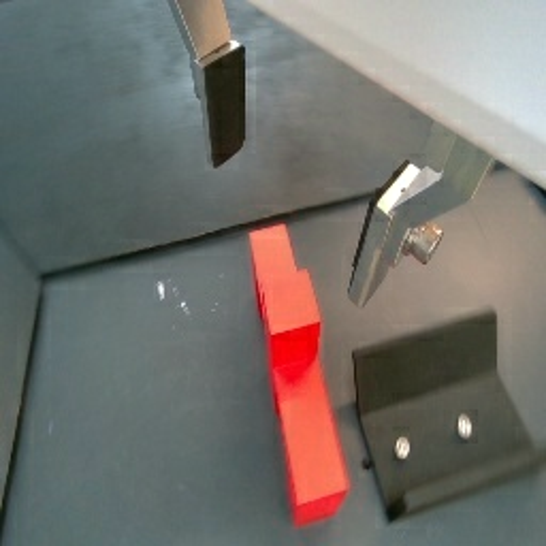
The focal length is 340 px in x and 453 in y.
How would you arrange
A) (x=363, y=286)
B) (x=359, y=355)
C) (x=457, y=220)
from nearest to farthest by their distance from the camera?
(x=363, y=286)
(x=359, y=355)
(x=457, y=220)

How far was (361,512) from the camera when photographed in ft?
0.780

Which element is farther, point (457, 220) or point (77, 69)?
point (457, 220)

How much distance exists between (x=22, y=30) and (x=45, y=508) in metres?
0.318

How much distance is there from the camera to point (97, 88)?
0.326 metres

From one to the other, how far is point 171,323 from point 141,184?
0.374ft

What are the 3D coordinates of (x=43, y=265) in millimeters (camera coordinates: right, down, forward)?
(-230, -8, 341)

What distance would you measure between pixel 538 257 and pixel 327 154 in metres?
0.225

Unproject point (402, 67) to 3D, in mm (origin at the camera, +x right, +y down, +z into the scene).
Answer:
(26, -30, 64)

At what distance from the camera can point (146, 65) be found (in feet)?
1.082

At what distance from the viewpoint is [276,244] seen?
0.267 metres

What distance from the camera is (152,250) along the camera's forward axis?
1.180ft

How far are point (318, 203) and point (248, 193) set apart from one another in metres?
0.078

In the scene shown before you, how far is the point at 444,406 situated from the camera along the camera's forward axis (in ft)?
0.862

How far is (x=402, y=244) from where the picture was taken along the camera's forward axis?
0.113 meters

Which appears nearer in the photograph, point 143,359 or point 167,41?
point 143,359

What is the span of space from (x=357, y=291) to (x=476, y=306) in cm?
23.3

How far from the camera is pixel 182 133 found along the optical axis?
0.342 metres

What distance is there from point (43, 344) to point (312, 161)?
30.0cm

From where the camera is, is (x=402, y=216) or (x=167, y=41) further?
(x=167, y=41)

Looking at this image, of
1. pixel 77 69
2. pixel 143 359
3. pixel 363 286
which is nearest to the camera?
pixel 363 286

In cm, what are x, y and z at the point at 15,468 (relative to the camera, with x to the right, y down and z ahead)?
(-19.9, 11.5, 26.3)

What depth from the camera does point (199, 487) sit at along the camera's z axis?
25.1cm
